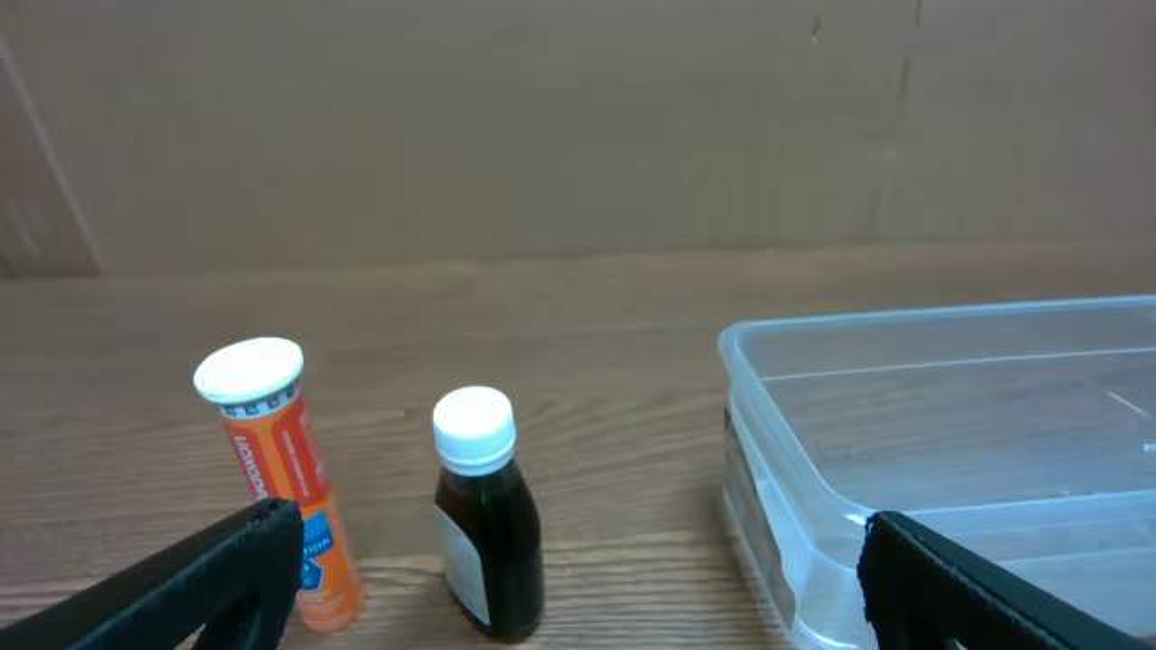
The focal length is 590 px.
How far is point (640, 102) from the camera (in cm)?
55.4
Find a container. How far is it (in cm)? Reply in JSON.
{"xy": [246, 380], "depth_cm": 19.4}
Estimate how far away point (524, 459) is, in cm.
35.2
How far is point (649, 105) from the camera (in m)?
0.556
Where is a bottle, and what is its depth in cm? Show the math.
Pixel: (488, 513)
Edges: (442, 521), (535, 507)
Apparent size = sqrt((535 - 442)^2 + (521 - 507)^2) = 94 px
Real size ≈ 3.7 cm
Depth = focal length * real size / apparent size = 590 * 3.7 / 94 = 23.2 cm
